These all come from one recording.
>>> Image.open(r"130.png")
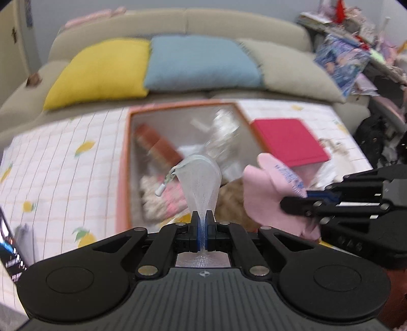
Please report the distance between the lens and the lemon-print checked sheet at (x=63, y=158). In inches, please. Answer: 15.8
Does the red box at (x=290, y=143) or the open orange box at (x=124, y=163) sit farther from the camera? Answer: red box
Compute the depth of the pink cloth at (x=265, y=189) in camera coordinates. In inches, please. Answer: 7.5
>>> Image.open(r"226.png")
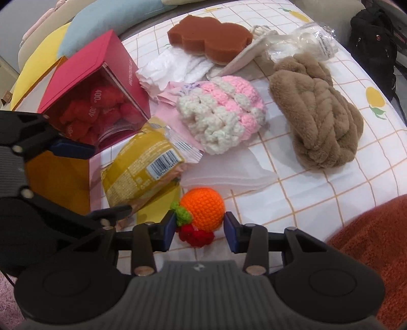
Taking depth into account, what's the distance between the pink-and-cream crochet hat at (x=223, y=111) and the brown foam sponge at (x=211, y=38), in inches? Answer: 5.4
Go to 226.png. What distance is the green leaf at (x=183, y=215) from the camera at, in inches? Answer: 5.4
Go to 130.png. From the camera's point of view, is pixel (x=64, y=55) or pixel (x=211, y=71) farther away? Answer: pixel (x=64, y=55)
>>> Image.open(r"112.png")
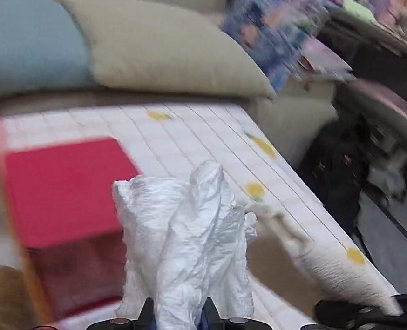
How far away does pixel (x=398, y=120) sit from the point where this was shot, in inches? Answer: 55.3
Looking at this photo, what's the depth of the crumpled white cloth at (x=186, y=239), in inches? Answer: 5.2
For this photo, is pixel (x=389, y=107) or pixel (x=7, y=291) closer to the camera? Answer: pixel (x=7, y=291)
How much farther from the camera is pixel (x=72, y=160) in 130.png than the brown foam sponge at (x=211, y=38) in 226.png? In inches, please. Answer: 6.9
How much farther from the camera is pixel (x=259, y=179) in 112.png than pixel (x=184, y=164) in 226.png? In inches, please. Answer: 16.0
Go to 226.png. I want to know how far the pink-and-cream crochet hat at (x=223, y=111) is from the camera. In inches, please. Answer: 7.2
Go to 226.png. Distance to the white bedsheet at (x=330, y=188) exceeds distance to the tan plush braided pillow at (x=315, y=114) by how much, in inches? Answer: 1.1
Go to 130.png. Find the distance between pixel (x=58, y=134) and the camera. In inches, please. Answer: 17.9
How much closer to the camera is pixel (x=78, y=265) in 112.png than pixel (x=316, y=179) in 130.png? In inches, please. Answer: 4.5
